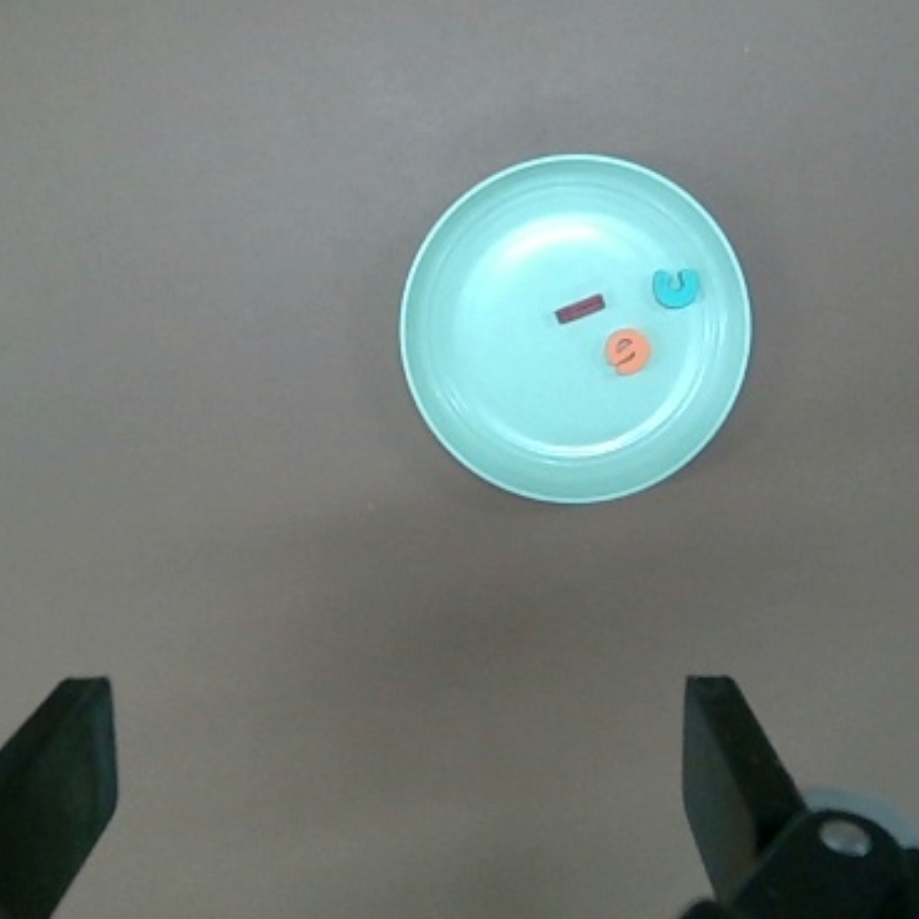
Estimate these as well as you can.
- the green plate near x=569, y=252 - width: 0.197 meters
